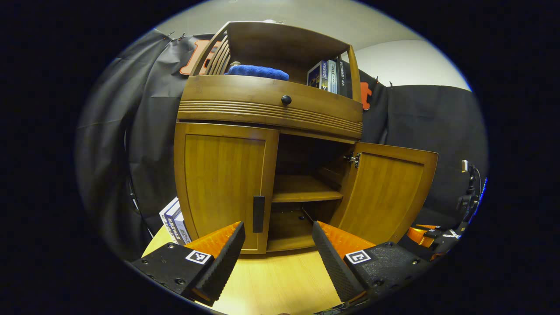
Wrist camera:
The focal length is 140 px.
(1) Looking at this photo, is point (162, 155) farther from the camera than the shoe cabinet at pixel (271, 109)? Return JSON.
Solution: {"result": true}
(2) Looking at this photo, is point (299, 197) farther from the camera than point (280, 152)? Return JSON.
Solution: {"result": false}
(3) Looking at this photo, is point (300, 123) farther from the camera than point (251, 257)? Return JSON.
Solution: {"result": false}
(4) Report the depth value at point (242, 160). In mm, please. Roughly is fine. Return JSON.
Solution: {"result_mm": 339}
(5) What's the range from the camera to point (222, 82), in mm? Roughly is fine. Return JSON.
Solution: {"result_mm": 291}
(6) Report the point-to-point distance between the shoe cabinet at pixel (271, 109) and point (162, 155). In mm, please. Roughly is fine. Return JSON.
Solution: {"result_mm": 642}
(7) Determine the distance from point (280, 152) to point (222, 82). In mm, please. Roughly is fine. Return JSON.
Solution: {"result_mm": 482}
